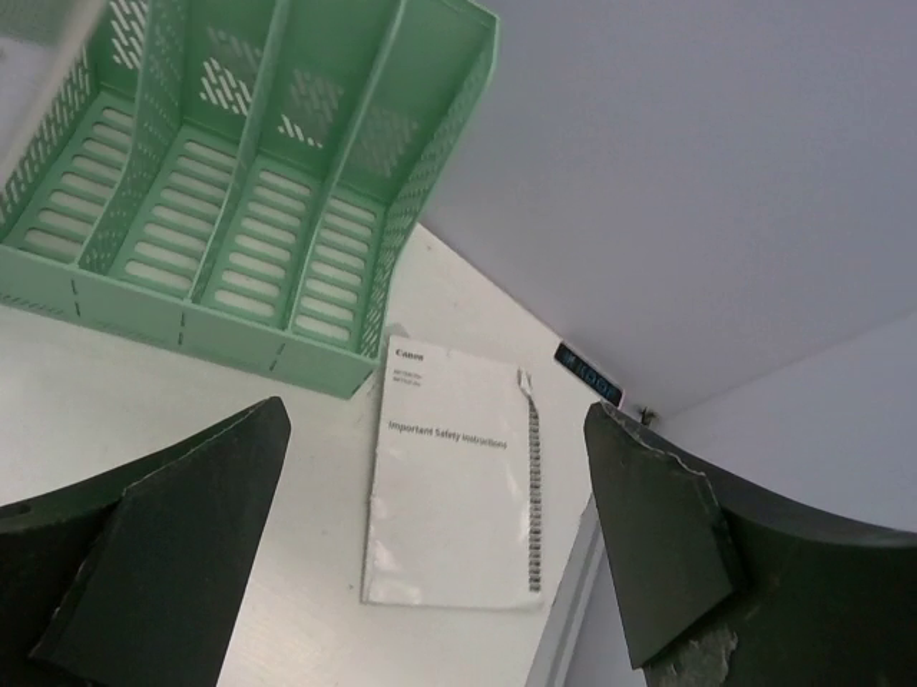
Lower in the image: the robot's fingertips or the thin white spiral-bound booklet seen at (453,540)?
The thin white spiral-bound booklet seen at (453,540) is lower in the image.
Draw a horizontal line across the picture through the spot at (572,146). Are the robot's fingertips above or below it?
The robot's fingertips appear below the spot at (572,146) in the picture.
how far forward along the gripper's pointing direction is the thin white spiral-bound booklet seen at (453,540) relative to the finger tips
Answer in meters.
0.120 m ahead.
